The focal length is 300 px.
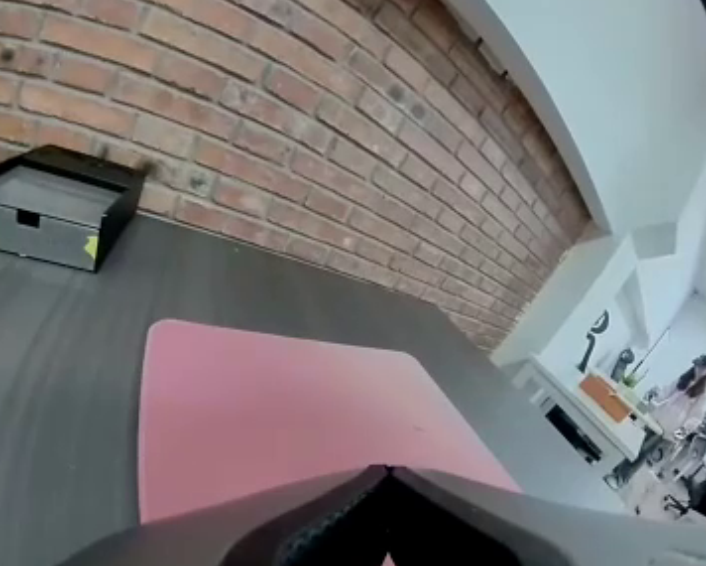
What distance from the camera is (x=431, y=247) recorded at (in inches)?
34.69

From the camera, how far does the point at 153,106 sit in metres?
0.46

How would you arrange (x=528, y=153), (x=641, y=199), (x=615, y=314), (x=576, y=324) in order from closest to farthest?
(x=528, y=153) < (x=641, y=199) < (x=576, y=324) < (x=615, y=314)

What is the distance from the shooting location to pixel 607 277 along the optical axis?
113.2 centimetres

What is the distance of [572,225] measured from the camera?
3.716 feet

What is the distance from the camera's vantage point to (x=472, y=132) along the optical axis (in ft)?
2.41

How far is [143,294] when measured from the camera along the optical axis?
34.6cm

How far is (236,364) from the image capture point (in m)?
0.32

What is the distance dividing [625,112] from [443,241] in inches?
31.16

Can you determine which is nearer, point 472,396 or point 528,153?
point 472,396

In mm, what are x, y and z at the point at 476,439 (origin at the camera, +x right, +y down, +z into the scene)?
(194, 245, 403)

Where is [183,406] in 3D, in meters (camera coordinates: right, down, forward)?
(-0.156, 0.106, 0.240)

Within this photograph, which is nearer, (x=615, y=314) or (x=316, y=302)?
(x=316, y=302)

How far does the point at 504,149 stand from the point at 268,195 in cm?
67.8

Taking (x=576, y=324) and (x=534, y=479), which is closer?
(x=534, y=479)

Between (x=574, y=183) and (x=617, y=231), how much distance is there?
1.153ft

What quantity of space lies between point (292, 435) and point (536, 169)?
1.06 m

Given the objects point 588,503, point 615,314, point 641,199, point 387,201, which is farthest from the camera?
point 615,314

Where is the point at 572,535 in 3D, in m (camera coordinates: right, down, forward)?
(0.047, 0.053, 0.040)

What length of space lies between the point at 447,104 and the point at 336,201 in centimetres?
36.5

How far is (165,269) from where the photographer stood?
42.0 cm

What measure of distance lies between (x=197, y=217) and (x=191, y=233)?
0.04 m

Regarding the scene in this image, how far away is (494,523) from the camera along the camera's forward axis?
2.01 inches
